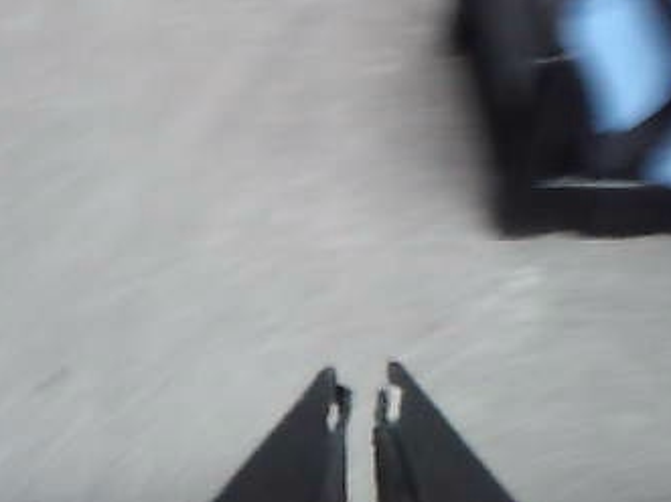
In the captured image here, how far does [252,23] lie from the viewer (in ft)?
1.287

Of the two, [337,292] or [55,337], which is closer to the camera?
[55,337]

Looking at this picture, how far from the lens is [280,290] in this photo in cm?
29.7

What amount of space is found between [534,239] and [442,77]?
93mm

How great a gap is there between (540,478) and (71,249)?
0.160m

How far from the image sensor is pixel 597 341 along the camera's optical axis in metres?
0.295

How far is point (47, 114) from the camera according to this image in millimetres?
342

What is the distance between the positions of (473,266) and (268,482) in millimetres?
224

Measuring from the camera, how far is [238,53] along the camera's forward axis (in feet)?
1.236

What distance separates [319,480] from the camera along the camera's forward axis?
0.309 feet

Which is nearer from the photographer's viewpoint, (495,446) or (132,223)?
(495,446)

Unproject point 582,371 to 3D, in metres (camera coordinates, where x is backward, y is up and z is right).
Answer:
(-0.287, -0.037, 0.077)

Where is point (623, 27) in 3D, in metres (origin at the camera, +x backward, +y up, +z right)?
(-0.368, 0.092, 0.118)

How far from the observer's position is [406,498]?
0.301 ft

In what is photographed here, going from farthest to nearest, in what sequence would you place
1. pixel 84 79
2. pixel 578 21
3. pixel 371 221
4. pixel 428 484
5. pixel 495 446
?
pixel 578 21
pixel 84 79
pixel 371 221
pixel 495 446
pixel 428 484

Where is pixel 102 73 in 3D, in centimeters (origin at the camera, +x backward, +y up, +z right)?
(-36.1, 7.0, -9.2)

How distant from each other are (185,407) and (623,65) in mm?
215

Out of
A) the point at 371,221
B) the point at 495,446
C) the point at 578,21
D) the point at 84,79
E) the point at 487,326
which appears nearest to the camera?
the point at 495,446

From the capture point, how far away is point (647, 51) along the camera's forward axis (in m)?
0.348

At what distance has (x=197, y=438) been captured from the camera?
0.853 feet

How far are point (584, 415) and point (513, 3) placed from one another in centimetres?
13.5

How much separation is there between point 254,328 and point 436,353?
57 millimetres

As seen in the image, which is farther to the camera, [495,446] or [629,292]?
[629,292]
